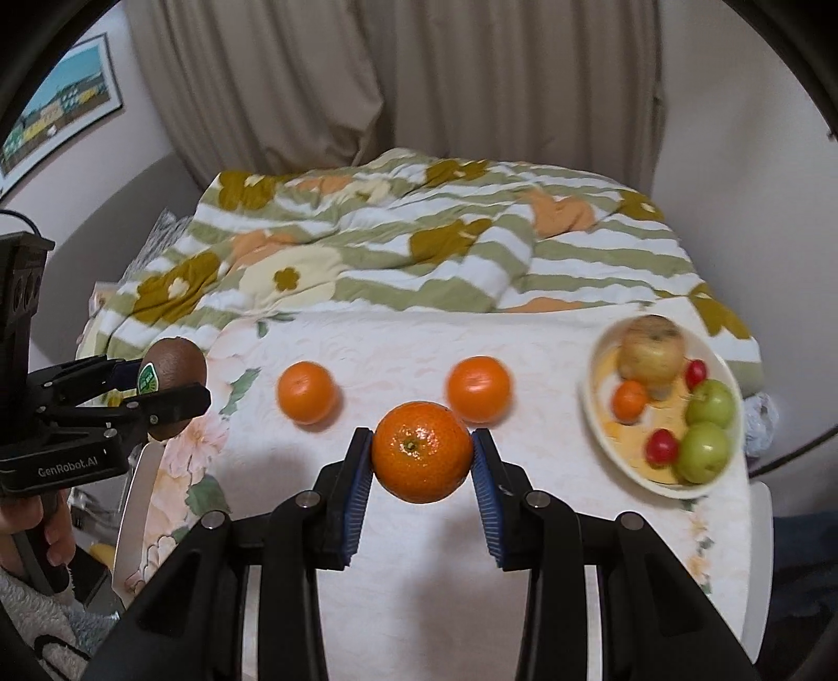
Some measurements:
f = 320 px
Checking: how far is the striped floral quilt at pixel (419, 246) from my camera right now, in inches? Maybe 27.6 in.
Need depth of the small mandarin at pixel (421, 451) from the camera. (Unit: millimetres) It's about 103 mm away.
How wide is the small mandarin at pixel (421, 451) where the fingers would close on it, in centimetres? It's about 3.5 cm across.
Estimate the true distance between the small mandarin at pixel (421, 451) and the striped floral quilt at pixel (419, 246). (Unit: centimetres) That's roughly 66.1 cm.
